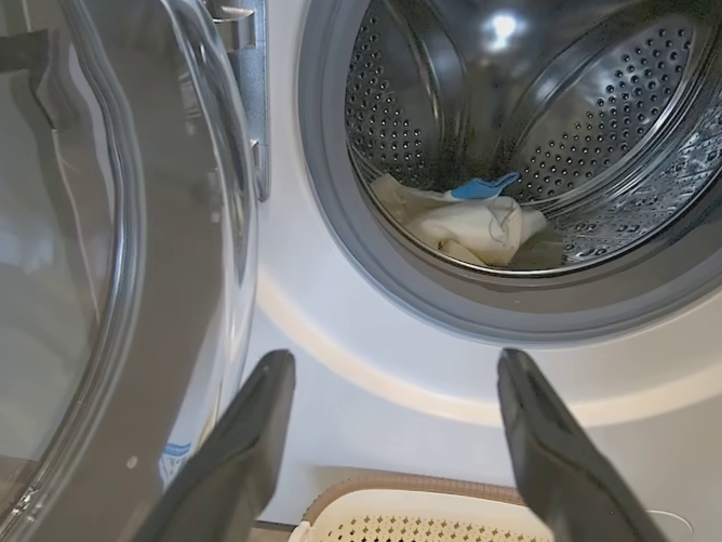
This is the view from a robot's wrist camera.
### how far away is pixel (x=373, y=229) from the camera in this shot
about 37.0 cm

### Depth-wise, how much farther is pixel (x=540, y=40) than pixel (x=398, y=357)?
about 16.3 cm

### depth of pixel (x=556, y=254) relative to pixel (x=525, y=326), how much more
about 10.1 cm

### distance camera pixel (x=331, y=213)
about 36.4 cm

### I want to know how far pixel (x=415, y=420) is from the camera.
about 44.8 cm

### Between pixel (x=415, y=420) and pixel (x=398, y=357), what's the distance?
about 6.3 cm

### I want to know how far pixel (x=373, y=229) is from pixel (x=556, y=254).
about 22.3 cm

